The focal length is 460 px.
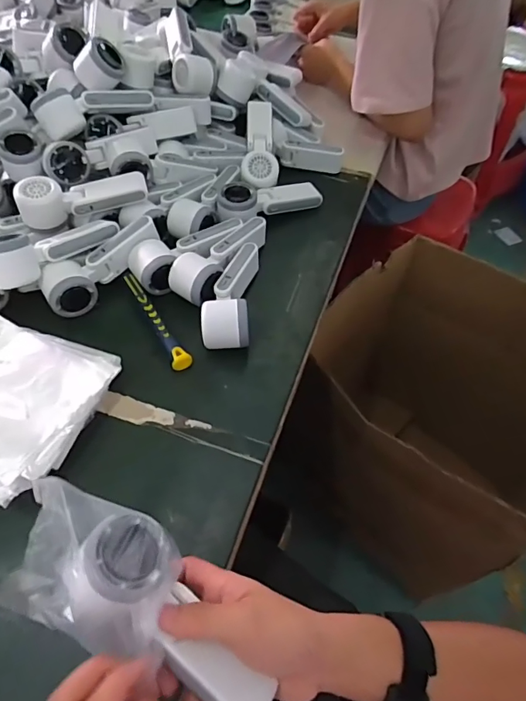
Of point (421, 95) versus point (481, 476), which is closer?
point (421, 95)

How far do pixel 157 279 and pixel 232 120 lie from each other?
0.35m

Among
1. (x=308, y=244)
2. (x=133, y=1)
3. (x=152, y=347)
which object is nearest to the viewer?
(x=152, y=347)

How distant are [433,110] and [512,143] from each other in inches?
35.68

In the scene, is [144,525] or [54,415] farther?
[54,415]

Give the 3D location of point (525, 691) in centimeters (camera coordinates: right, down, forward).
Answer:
(19.8, 25.8, 34.5)

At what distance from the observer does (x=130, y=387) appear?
541 mm

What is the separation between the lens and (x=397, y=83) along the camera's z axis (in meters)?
0.72

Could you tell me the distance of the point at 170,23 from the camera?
764 millimetres

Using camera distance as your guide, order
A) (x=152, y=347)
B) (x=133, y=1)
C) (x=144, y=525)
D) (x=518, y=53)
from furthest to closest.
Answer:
1. (x=518, y=53)
2. (x=133, y=1)
3. (x=152, y=347)
4. (x=144, y=525)

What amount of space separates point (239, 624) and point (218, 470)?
7.76 inches

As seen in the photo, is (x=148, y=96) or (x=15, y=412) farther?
(x=148, y=96)

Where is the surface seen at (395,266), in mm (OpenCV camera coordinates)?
(294, -187, 1016)

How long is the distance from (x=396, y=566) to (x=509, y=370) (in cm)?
47.4

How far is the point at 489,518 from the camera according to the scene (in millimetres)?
613

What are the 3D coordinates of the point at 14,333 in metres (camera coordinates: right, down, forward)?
(-0.279, -0.019, 0.513)

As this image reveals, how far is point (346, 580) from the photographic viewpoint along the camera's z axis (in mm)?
1068

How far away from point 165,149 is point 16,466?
51.9 cm

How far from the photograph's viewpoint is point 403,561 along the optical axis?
916mm

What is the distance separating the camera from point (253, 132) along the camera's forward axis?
0.72 m

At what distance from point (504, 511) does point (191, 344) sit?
460mm

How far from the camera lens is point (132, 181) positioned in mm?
628

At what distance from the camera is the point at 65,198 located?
0.60 meters
